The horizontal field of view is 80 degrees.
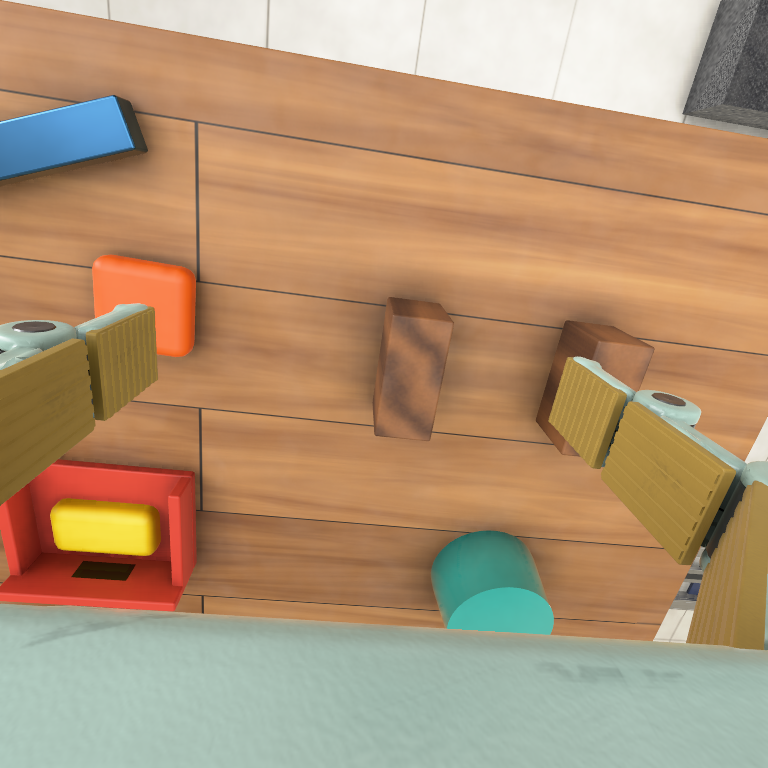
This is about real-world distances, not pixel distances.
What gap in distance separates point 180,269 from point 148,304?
3.5cm

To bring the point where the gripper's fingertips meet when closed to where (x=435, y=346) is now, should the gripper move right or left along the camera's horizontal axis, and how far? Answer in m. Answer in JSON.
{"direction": "right", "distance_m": 0.045}

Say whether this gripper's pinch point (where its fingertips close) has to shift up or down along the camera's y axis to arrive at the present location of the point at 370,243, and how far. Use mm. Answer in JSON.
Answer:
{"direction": "up", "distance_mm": 101}

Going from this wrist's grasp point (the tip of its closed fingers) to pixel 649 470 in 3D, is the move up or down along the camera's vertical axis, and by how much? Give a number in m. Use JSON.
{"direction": "down", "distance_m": 0.035}

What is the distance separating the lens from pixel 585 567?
48.7 centimetres

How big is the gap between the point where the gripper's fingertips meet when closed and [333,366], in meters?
0.189

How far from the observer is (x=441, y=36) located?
0.911 m

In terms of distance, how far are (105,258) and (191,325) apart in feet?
0.236

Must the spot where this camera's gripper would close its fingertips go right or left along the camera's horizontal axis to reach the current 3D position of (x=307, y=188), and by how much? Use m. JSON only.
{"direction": "left", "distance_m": 0.048}

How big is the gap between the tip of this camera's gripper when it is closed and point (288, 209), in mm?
193

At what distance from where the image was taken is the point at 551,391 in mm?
388

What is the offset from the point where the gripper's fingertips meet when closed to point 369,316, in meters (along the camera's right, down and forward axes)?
(-0.004, -0.048, 0.170)

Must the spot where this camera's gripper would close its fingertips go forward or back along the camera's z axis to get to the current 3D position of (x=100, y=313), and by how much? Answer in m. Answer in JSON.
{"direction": "forward", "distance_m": 0.134}

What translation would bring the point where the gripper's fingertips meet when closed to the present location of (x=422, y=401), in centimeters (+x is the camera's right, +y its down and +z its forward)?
(3.7, 2.0, 13.6)

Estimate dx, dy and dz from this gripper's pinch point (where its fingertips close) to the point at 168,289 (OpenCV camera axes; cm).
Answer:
(-14.8, -6.1, 12.9)

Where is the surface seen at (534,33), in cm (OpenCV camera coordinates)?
(30.5, -71.0, 91.7)

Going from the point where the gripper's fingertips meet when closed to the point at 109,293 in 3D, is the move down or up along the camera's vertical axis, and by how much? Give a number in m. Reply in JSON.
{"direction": "up", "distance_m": 0.058}

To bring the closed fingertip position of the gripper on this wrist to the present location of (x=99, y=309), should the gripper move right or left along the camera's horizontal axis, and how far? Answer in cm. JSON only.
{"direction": "left", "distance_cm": 20.1}

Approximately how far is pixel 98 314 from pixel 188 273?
73 mm

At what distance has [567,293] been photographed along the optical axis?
37.1 cm
